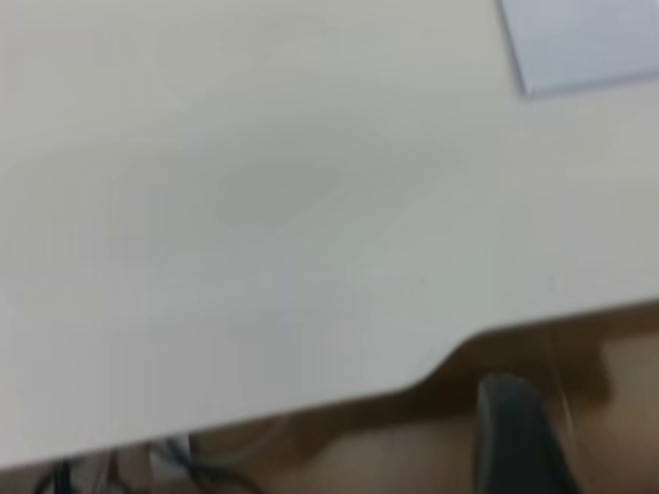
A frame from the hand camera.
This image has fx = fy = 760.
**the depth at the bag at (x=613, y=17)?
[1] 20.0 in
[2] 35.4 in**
1

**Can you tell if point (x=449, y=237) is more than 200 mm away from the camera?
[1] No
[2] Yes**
2

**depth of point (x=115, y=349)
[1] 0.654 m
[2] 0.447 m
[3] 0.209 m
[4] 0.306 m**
2

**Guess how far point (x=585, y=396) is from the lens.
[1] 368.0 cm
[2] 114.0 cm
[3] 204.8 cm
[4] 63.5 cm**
2

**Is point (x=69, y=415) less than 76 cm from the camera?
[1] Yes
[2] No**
1

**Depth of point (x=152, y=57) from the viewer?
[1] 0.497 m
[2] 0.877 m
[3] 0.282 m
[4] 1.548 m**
1

